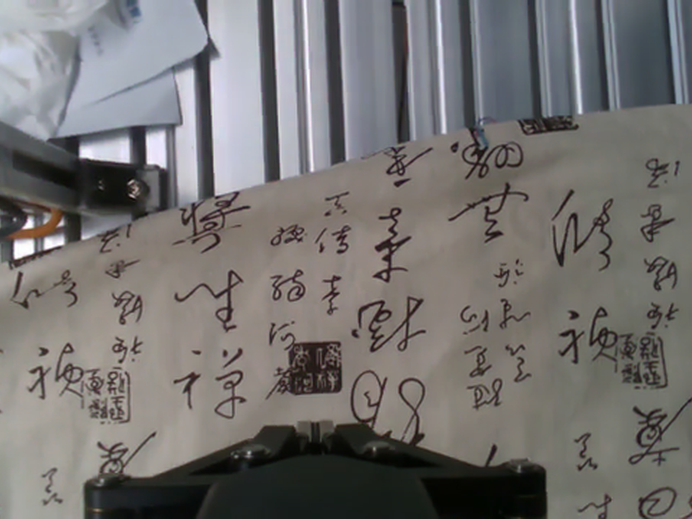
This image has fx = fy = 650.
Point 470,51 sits thirty-eight centimetres from the camera.
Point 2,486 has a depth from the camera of thirty-six centimetres.
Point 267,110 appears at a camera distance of thirty-eight centimetres.
